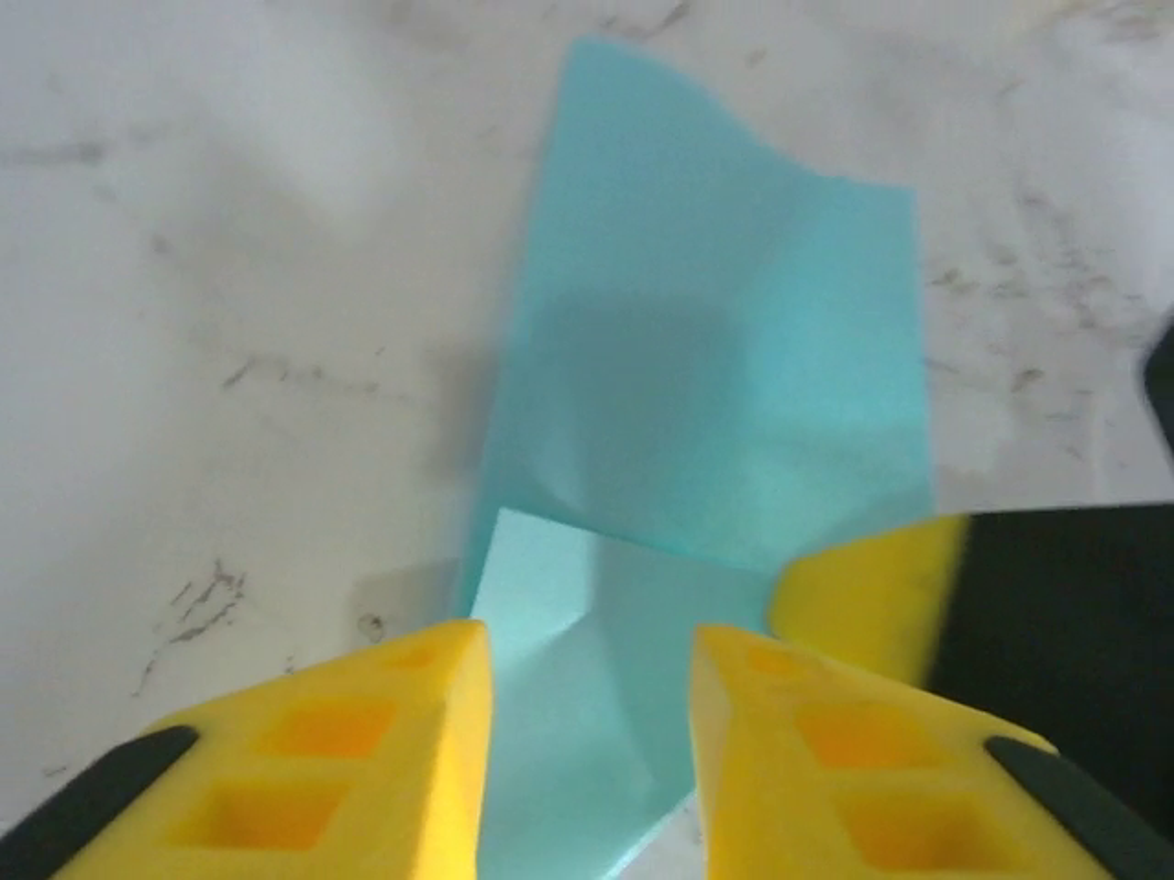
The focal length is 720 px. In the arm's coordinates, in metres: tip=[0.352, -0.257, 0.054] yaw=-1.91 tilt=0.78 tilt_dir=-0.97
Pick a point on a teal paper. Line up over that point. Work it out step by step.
Teal paper: pixel (593, 615)
Where the gripper would land: (487, 618)
Gap right in the image ≈ 0.020 m
Gap up in the image ≈ 0.000 m
Image right, in the arm's axes = (cos(yaw), sin(yaw)) = (cos(-1.91), sin(-1.91)) = (-0.333, -0.943)
Image up, in the arm's axes = (-sin(yaw), cos(yaw)) = (0.943, -0.333)
Move = gap right × image right + gap up × image up = 0.020 × (-0.333, -0.943) + 0.000 × (0.943, -0.333) = (-0.007, -0.019) m
Target = tip + move = (0.352, -0.257) + (-0.007, -0.019) = (0.345, -0.276) m
Length of the move = √((-0.007)² + (-0.019)²) = 0.02025 m
Lined up to begin with (within 0.02 m)? 0.02025 ≥ 0.02, so no
